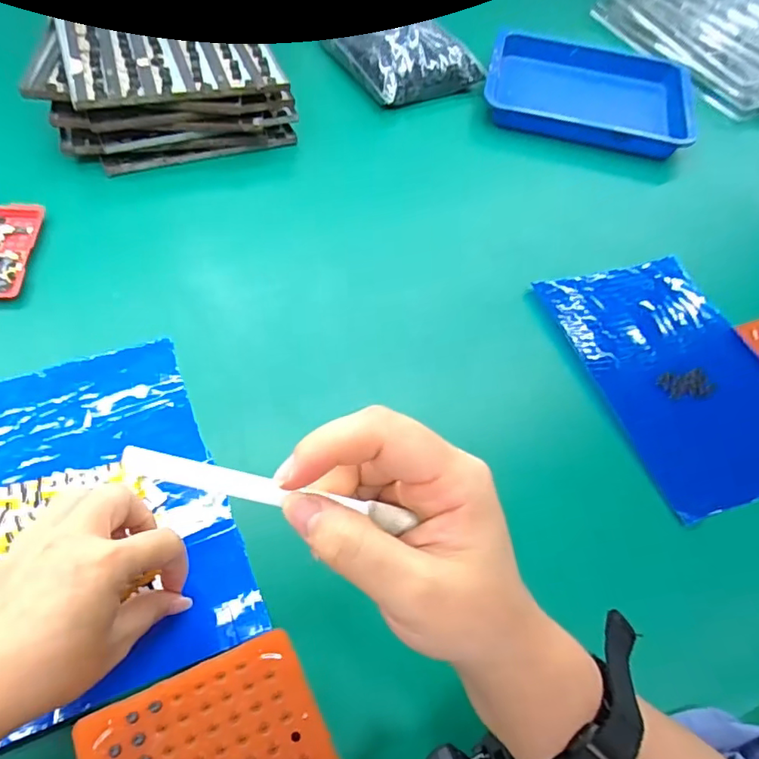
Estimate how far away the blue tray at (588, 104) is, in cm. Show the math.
Opposite edges: (487, 74), (694, 117)
Actual size ≈ 23.0 cm
Size in pixels = sqrt((694 - 487)^2 + (117 - 74)^2) = 211 px
Focal length ≈ 540 px
Distance from the camera = focal length * actual size / size in pixels = 540 * 23.0 / 211 = 58.9 cm
